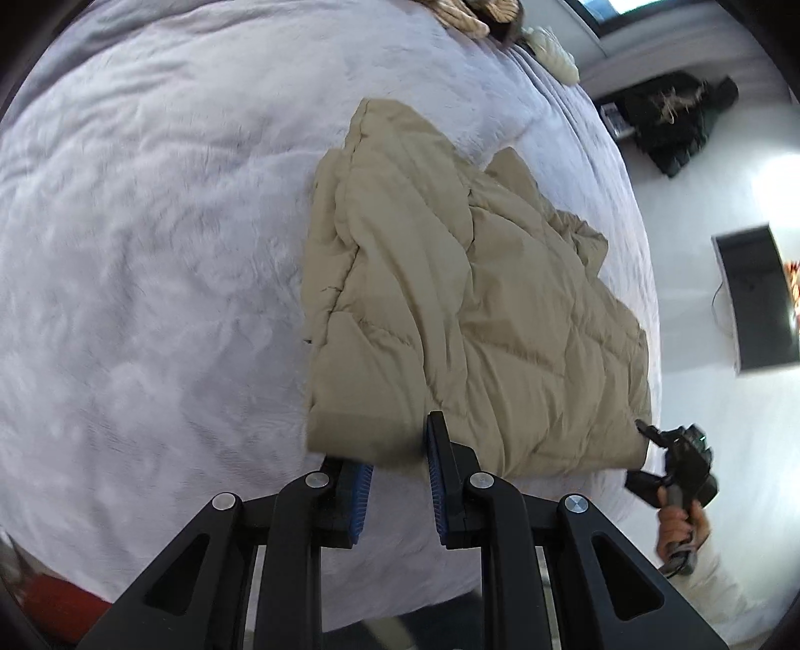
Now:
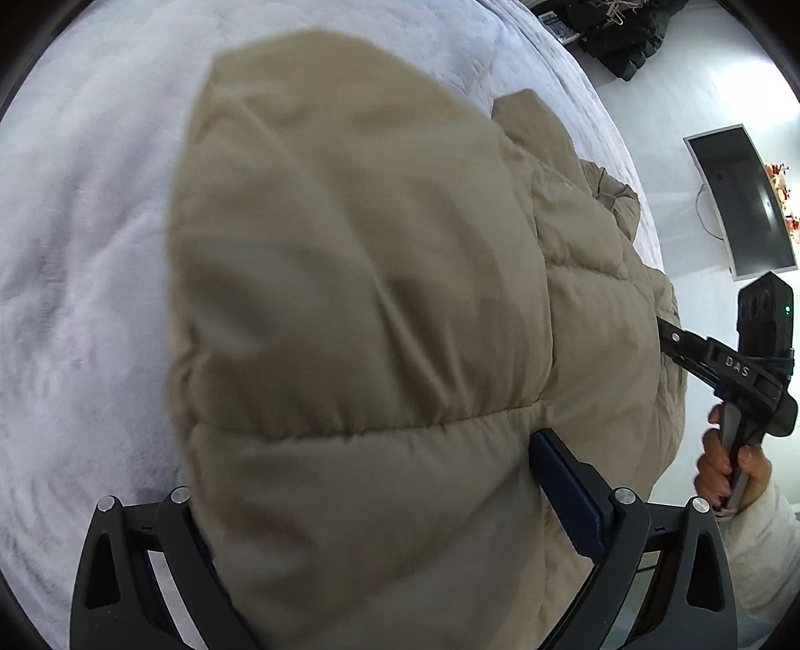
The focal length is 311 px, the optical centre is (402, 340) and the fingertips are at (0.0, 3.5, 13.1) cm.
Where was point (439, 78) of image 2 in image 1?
[467, 138]
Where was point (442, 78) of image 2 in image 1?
[469, 138]
